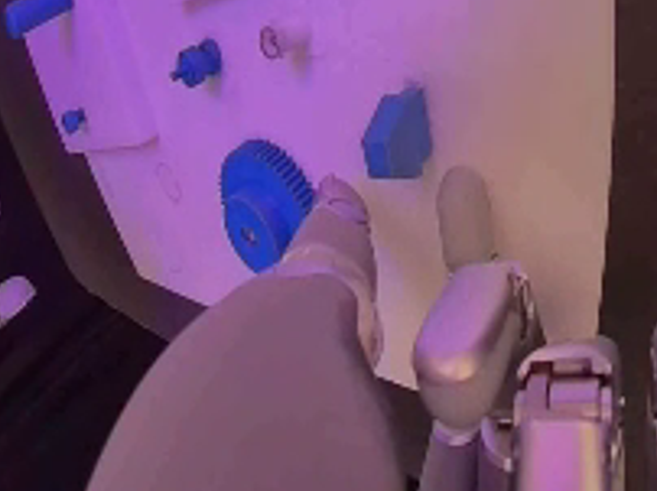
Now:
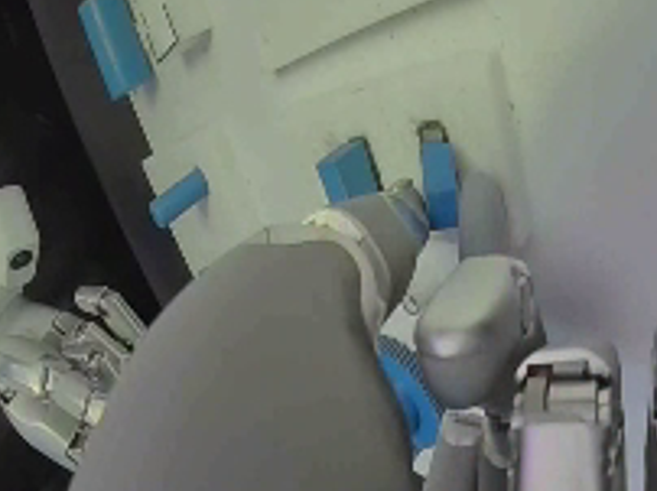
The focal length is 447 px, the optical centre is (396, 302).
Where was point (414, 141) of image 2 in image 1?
out of view
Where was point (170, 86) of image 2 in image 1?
out of view
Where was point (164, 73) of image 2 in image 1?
out of view
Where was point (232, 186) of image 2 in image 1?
out of view
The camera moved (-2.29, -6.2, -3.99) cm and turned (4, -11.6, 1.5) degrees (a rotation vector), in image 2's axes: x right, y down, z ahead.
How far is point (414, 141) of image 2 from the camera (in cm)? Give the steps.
Match in image 1: out of view, so can't triangulate
Depth ≈ 15.6 cm
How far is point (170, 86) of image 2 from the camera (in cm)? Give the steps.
Match in image 1: out of view, so can't triangulate
Depth ≈ 26.6 cm
